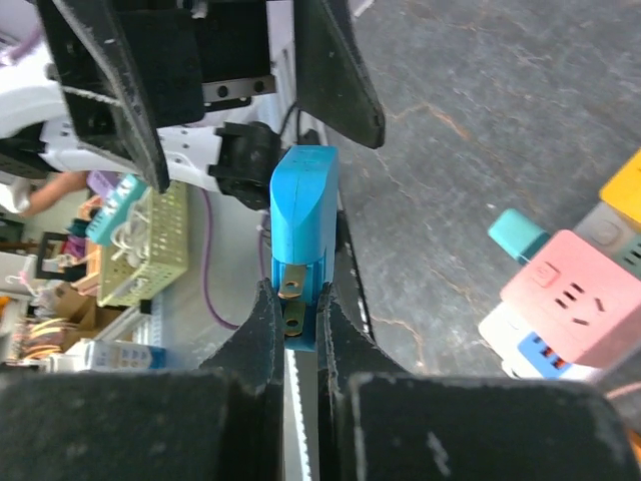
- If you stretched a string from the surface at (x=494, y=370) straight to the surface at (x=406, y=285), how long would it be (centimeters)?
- 11.9 cm
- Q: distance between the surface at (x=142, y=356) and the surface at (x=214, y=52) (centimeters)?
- 64.3 cm
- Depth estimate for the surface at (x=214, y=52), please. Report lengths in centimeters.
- 21.5 cm
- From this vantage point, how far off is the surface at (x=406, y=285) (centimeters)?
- 44.6 cm
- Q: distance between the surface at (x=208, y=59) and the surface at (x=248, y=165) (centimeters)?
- 25.8 cm
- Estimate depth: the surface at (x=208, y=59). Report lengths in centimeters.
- 21.5 cm
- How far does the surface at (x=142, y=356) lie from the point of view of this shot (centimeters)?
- 72.9 cm
